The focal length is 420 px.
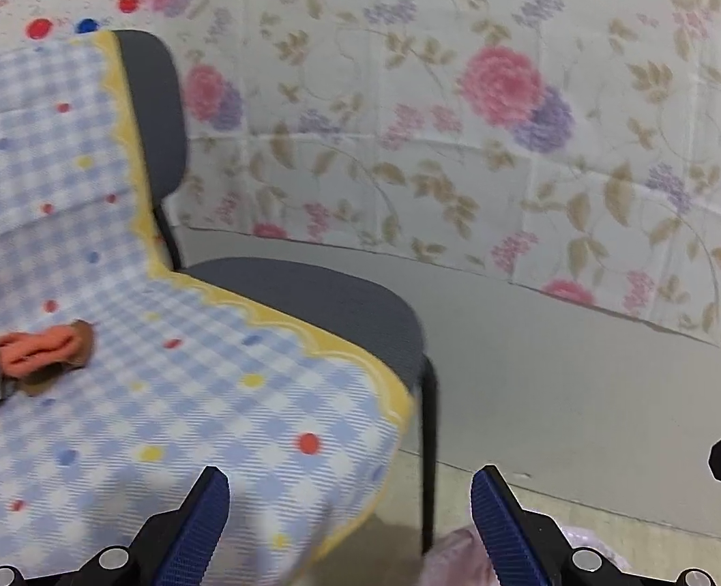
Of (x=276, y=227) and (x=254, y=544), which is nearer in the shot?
(x=254, y=544)

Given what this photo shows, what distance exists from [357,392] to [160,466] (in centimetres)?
13.6

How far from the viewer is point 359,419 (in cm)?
26.1

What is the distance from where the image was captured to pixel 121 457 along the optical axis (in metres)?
0.211

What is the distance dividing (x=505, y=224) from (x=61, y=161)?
0.557 m

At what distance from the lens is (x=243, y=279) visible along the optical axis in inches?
17.11

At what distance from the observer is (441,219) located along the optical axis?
0.588 m

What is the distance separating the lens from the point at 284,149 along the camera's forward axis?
0.646 m

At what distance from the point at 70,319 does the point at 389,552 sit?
60.0 cm

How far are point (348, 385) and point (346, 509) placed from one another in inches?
3.27

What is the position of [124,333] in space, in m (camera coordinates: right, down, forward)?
(-0.224, 0.031, 0.356)

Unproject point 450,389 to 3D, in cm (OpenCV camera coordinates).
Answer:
(15.5, 16.3, 69.7)

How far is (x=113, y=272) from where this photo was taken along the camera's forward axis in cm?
45.2

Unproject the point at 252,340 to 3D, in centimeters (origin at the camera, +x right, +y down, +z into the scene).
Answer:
(-8.7, 3.7, 32.9)

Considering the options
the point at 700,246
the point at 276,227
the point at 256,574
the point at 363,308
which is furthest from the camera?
the point at 276,227

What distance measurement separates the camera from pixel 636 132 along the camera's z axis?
41.9cm

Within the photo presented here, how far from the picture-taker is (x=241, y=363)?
302 mm

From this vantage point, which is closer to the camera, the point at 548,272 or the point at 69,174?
the point at 69,174

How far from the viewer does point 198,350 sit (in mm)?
322

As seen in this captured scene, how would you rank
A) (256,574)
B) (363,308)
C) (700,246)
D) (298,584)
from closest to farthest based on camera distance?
(256,574) < (363,308) < (700,246) < (298,584)

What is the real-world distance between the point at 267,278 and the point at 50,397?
0.799ft

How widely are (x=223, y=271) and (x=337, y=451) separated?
293mm

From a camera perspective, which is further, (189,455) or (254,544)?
(189,455)
